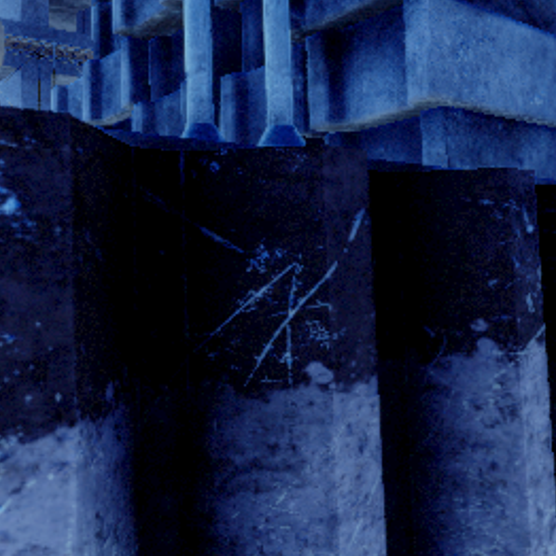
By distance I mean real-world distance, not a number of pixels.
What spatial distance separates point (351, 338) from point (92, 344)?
1.33ft

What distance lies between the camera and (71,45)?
23760 millimetres

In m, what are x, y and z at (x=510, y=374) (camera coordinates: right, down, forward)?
(0.44, 0.18, 1.34)

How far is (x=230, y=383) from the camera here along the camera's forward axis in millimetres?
1016

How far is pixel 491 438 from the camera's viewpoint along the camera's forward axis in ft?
4.41

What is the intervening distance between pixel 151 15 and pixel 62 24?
1257 inches

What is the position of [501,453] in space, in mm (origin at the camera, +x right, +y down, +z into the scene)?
(417, 323, 1344)

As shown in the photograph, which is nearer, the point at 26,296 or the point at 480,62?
the point at 26,296

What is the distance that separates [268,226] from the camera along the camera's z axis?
1.01 metres

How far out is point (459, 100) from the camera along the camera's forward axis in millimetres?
2346

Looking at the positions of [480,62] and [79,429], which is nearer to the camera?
[79,429]

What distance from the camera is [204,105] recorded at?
4.10ft

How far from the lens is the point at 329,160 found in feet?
3.34

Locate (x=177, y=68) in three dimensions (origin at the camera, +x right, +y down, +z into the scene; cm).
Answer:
(-55, -114, 357)

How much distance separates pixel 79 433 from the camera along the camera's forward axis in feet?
2.51

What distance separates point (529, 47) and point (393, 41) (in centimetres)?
62

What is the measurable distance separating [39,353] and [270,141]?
725 mm

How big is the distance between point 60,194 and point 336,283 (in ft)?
1.46

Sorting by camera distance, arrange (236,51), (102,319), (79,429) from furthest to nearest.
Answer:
1. (236,51)
2. (102,319)
3. (79,429)

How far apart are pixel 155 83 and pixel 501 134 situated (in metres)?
1.90

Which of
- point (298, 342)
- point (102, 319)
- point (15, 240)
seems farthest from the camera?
point (298, 342)

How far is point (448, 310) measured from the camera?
134 cm
